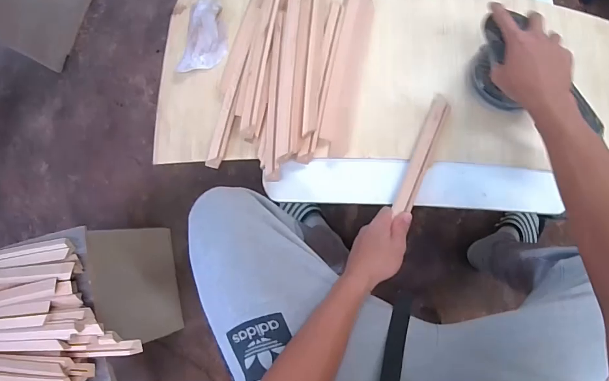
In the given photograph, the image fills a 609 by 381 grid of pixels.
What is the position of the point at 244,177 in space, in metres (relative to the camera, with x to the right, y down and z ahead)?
(-0.170, -0.039, 1.119)

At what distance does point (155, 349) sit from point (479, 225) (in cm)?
99.6

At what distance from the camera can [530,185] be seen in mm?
576

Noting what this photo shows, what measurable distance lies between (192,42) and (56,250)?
41.5cm

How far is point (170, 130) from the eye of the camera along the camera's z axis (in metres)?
0.654

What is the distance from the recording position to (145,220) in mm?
1087

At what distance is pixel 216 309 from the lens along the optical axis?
49.9cm

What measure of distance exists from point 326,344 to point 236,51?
0.482 metres

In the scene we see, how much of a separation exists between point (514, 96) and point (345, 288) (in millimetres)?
308

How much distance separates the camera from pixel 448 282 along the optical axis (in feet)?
3.108

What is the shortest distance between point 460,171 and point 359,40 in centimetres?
26.9

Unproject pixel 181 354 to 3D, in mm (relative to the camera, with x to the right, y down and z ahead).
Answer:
(-378, 460, 1074)

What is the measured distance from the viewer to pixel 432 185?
1.896ft

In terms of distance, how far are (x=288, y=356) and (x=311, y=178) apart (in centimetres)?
28.1

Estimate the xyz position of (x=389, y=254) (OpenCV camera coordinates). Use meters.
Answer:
(0.110, 0.083, 0.508)

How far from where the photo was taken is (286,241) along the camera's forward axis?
52.9 cm

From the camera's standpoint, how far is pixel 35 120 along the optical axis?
1.230m

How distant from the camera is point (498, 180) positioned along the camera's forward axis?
58.2 cm
